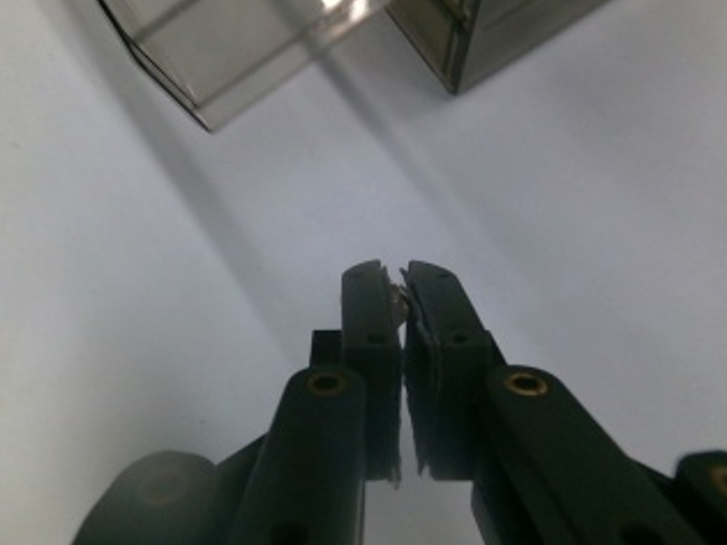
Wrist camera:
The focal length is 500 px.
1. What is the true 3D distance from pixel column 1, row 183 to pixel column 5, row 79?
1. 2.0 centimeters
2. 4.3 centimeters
2.
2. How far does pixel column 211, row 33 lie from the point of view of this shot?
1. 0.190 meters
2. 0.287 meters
1.
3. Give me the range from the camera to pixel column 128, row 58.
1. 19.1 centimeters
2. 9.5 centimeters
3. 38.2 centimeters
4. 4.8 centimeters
1.
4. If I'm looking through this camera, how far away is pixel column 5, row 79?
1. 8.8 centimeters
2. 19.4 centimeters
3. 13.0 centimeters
2.
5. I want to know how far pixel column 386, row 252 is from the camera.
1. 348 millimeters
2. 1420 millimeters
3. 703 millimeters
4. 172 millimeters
4.
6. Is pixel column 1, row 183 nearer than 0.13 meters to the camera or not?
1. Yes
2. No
2.
